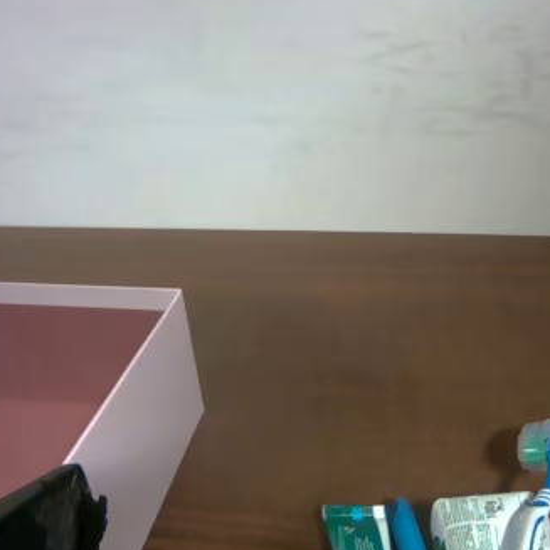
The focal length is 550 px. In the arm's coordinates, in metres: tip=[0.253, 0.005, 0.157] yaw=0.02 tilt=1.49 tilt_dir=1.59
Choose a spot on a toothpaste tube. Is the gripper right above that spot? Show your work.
Toothpaste tube: pixel (355, 523)
Spot straight below the gripper: below the image
Gap right in the image ≈ 0.002 m
Gap up in the image ≈ 0.119 m
Image right, in the arm's axes = (cos(yaw), sin(yaw)) = (cos(0.02), sin(0.02)) = (1.000, 0.020)
Image up, in the arm's axes = (-sin(yaw), cos(yaw)) = (-0.020, 1.000)
Move = gap right · image right + gap up · image up = 0.002 · (1.000, 0.020) + 0.119 · (-0.020, 1.000) = (0.000, 0.119) m
Target = tip + move = (0.253, 0.005) + (0.000, 0.119) = (0.253, 0.124) m
Length of the move = √(0.000² + 0.119²) = 0.119 m
Lined up (within 0.02 m)? 0.119 ≥ 0.02, so no
